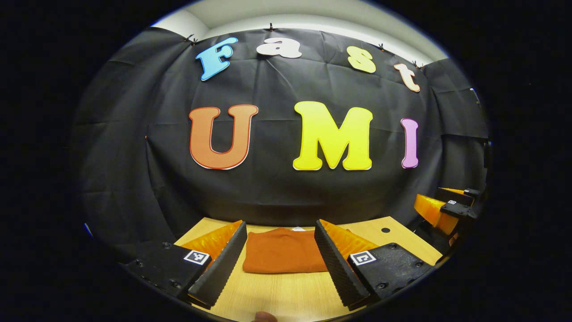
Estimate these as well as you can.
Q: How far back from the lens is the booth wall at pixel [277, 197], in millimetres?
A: approx. 530 millimetres
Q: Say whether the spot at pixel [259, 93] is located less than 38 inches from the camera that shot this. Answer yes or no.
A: yes
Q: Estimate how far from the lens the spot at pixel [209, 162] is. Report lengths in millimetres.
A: approx. 513 millimetres
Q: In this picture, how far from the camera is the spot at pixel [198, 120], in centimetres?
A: approx. 51 centimetres
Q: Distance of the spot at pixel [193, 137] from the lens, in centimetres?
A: approx. 51 centimetres
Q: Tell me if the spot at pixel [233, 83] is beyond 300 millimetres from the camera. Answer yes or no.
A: yes
